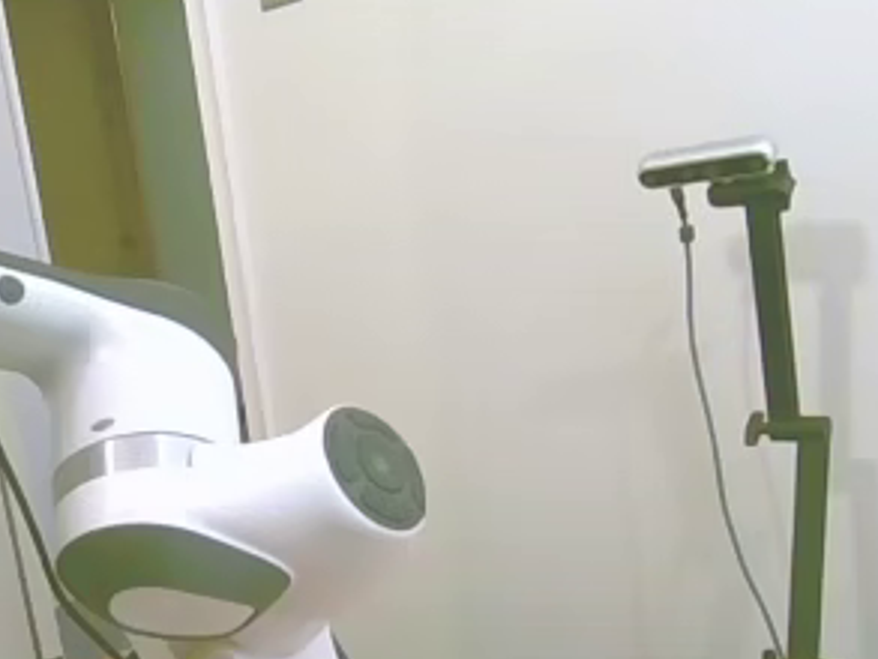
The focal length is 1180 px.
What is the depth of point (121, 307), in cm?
58.0
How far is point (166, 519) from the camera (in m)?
0.528
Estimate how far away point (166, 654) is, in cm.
71.8
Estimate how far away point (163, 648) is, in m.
0.719
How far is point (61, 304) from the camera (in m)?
0.565
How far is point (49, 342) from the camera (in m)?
0.577
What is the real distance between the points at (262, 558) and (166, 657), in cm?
19.2
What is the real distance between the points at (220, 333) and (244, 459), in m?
0.089
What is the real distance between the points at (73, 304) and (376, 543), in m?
0.185
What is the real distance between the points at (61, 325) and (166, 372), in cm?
5.6
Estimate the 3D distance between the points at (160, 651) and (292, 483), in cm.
22.0
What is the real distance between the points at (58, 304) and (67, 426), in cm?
5.8
